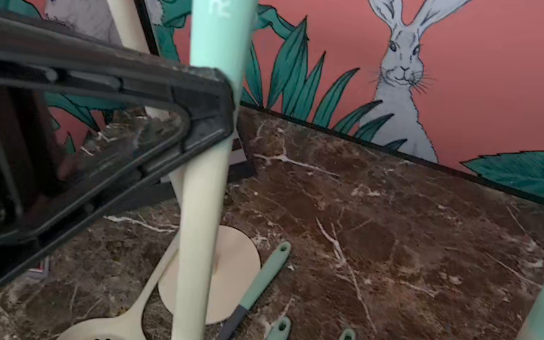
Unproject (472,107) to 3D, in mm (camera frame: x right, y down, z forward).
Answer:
(297, -89, 624)

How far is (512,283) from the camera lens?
54.1 cm

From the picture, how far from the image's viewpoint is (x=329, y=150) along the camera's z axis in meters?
0.72

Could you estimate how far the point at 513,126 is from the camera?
2.009ft

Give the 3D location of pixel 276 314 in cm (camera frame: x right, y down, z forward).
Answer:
(0.5, 16.5, 53.2)

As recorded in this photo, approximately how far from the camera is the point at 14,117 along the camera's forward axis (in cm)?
10.8

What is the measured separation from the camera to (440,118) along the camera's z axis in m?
0.66

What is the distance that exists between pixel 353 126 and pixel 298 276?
301 millimetres

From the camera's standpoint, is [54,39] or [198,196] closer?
[54,39]

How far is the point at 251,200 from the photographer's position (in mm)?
655

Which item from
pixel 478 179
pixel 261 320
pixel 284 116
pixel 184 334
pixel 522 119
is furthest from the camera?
pixel 284 116

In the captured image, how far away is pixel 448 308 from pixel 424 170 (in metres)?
0.22

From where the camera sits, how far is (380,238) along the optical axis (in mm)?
595

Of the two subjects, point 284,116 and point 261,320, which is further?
point 284,116

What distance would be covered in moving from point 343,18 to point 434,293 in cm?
38.7

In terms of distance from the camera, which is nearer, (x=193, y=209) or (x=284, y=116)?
(x=193, y=209)

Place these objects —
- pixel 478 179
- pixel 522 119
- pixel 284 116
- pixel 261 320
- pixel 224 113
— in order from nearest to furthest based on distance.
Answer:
1. pixel 224 113
2. pixel 261 320
3. pixel 522 119
4. pixel 478 179
5. pixel 284 116

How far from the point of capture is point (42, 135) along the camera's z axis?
124 millimetres

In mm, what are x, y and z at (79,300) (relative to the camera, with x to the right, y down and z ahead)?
(-260, 161, 564)

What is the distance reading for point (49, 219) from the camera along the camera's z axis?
0.367ft

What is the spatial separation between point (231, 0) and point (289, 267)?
19.36 inches

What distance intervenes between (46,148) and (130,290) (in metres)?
0.49

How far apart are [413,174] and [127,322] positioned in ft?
1.51
